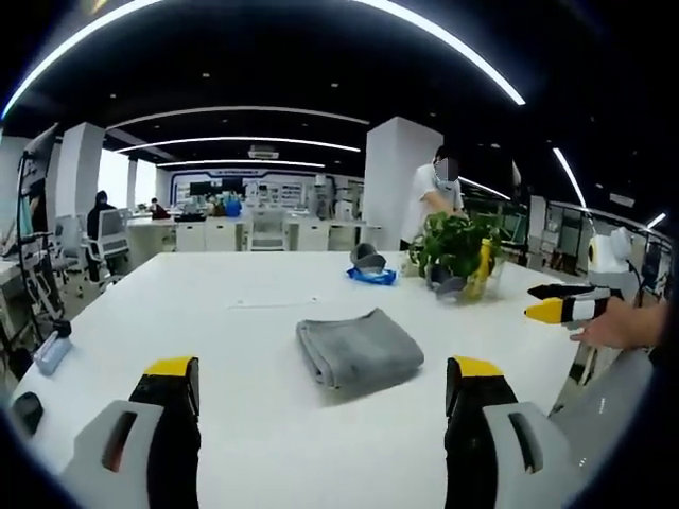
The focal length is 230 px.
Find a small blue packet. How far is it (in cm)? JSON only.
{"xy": [385, 278], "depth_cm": 76.7}
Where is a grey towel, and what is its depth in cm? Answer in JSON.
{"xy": [362, 350], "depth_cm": 32.9}
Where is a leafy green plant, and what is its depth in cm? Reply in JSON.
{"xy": [451, 239], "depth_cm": 69.0}
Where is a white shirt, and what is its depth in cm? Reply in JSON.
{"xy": [425, 179], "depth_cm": 153.5}
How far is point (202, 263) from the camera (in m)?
0.850
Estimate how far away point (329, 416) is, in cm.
24.2
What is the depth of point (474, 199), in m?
5.004
